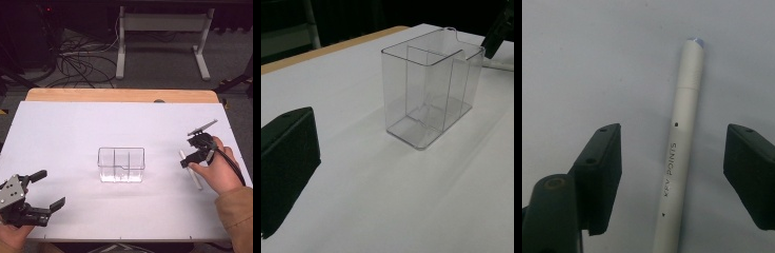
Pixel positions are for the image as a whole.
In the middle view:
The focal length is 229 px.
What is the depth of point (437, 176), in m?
0.231
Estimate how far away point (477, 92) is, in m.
0.372
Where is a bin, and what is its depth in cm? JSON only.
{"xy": [431, 90], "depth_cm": 21.8}
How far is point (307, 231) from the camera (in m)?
0.184
